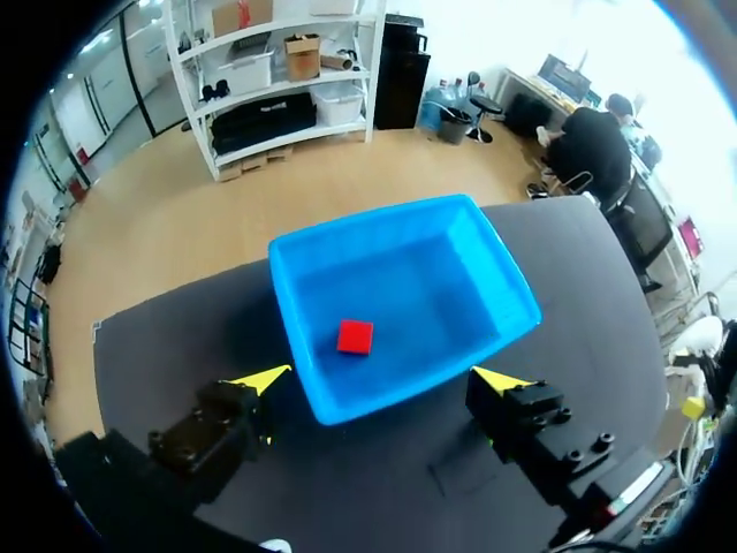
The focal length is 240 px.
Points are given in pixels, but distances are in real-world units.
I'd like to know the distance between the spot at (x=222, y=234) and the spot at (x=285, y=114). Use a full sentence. The direct distance between the spot at (x=222, y=234) and the spot at (x=285, y=114) works out to 33.2 inches.
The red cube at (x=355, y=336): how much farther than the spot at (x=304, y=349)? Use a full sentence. Along the depth axis, the red cube at (x=355, y=336) lies beyond the spot at (x=304, y=349) by 1.8 inches.
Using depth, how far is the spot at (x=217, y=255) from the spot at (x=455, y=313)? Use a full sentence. A string stretched from the spot at (x=217, y=255) to the spot at (x=455, y=313) would measure 48.6 inches.
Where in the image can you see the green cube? I don't see the green cube anywhere in the frame.
